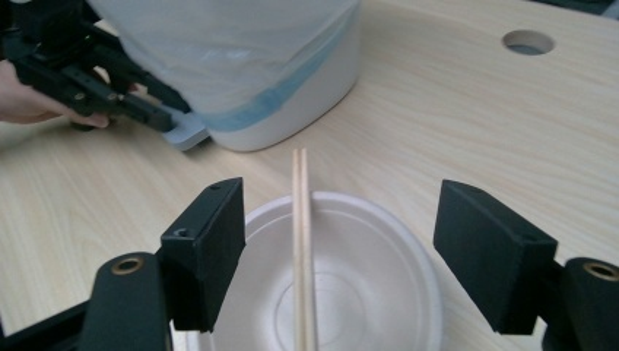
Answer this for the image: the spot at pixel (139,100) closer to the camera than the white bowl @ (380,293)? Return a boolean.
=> false
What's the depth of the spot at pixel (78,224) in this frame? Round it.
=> roughly 27 centimeters
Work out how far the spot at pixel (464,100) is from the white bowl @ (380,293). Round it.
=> roughly 20 centimeters
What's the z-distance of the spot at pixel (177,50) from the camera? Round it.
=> roughly 19 centimeters
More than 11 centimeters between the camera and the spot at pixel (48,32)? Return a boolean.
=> true
